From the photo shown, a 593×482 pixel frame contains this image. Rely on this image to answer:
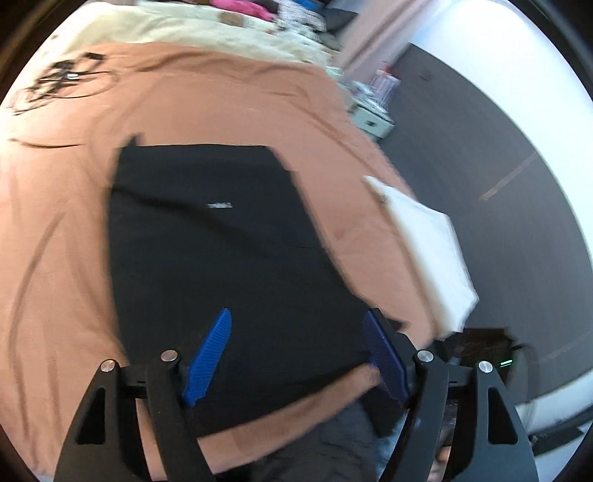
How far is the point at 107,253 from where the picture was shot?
200mm

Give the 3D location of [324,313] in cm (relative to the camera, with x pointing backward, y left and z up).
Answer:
(-29.6, -3.9, -8.1)

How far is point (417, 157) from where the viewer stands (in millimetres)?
1366

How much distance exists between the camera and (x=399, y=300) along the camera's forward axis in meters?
0.41

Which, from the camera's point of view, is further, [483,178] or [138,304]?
[483,178]

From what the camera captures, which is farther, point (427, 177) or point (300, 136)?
point (427, 177)

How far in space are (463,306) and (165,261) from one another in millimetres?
673

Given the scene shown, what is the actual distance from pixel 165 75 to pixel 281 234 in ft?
1.91

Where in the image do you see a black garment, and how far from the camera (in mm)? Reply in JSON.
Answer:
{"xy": [229, 251], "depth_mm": 274}

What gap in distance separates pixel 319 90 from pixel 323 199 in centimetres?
55.6

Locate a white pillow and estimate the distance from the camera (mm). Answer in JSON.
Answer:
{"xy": [426, 241], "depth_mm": 520}

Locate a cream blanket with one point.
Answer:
[185,33]

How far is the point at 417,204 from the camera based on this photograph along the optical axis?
2.010ft

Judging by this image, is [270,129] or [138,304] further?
[270,129]

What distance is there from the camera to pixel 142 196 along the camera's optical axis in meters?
0.24

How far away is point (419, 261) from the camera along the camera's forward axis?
1.558 ft

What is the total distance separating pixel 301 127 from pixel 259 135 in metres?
0.17

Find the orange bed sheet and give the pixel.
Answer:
(66, 230)

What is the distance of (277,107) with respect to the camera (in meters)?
0.57

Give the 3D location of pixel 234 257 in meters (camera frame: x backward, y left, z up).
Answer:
(-0.273, 0.073, -0.006)

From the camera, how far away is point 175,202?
0.26 m
